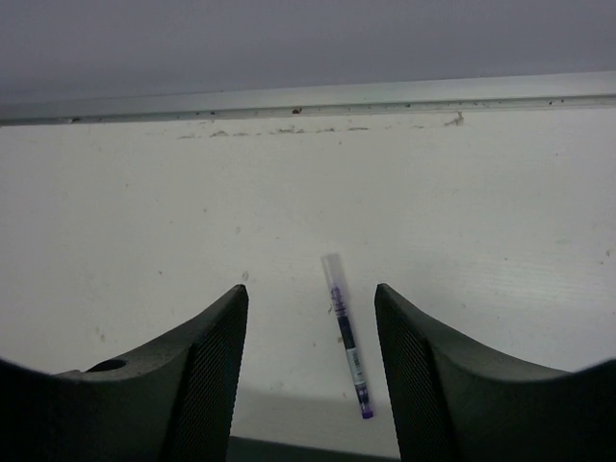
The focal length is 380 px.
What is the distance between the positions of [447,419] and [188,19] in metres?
0.327

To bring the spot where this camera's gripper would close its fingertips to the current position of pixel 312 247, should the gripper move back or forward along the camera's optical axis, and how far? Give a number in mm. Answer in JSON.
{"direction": "forward", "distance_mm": 201}

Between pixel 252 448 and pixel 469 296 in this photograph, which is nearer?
pixel 469 296

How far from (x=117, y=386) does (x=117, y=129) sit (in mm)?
452

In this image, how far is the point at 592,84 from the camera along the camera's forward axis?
0.307 metres

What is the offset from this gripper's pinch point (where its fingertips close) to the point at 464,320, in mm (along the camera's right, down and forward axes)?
(123, 50, 158)

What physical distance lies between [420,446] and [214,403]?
0.052m

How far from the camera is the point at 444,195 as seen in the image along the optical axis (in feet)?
1.060

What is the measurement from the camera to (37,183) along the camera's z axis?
0.456 meters

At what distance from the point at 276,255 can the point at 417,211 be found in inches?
5.30

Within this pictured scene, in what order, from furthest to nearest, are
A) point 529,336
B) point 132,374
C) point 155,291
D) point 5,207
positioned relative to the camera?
point 5,207
point 155,291
point 529,336
point 132,374

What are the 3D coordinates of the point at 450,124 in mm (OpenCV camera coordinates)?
(118, -98, 328)

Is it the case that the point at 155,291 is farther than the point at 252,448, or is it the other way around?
the point at 155,291

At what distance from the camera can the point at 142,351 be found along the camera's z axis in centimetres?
8.2

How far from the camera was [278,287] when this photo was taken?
355mm

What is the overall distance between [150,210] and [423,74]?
1.005 feet

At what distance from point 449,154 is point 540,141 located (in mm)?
71

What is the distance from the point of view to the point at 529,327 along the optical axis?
11.57 inches

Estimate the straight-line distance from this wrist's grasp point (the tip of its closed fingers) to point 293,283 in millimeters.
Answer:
205

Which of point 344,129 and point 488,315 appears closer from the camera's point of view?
point 488,315

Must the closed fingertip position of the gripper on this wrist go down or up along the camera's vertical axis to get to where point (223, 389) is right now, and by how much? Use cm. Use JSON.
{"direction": "down", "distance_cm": 2.6}

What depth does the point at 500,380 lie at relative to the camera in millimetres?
49

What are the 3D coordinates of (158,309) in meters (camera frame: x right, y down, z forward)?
(-0.162, 0.075, 0.389)

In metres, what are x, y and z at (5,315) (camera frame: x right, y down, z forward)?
(-0.370, 0.093, 0.446)

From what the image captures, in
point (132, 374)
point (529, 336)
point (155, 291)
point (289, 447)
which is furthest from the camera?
point (155, 291)

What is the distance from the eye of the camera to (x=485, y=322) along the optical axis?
0.995 ft

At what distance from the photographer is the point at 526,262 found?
11.81 inches
